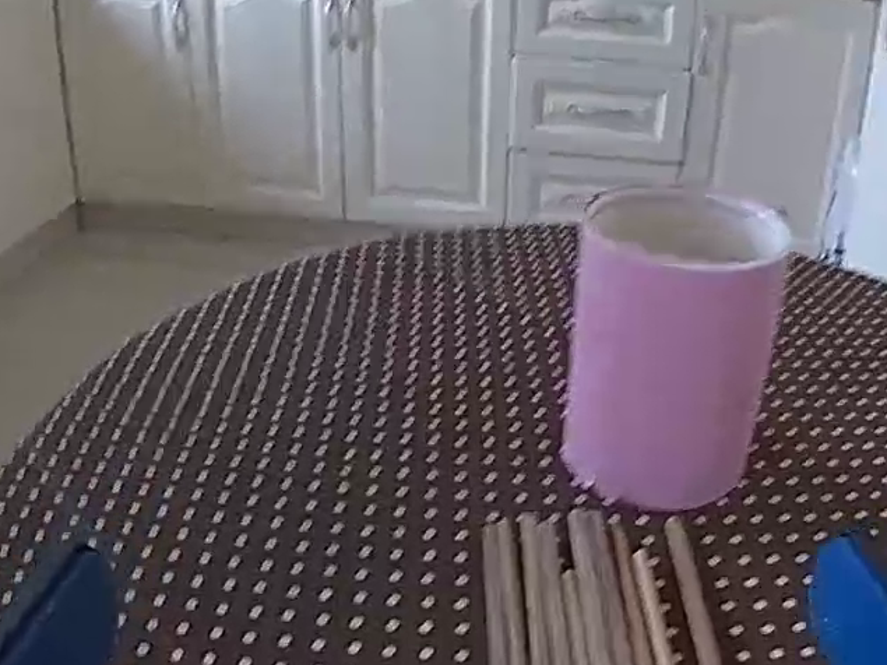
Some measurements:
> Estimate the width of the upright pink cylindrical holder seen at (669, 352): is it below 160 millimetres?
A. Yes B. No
A
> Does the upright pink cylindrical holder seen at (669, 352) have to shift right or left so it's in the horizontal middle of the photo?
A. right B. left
B
